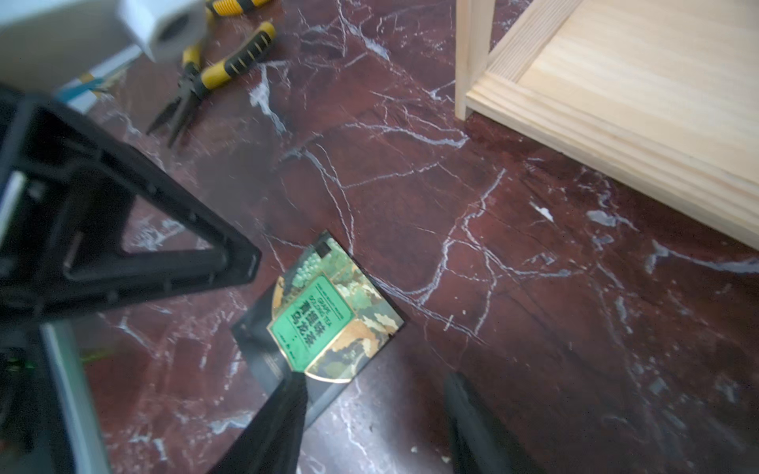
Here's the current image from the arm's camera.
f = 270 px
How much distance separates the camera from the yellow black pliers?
I'd say 26 cm.
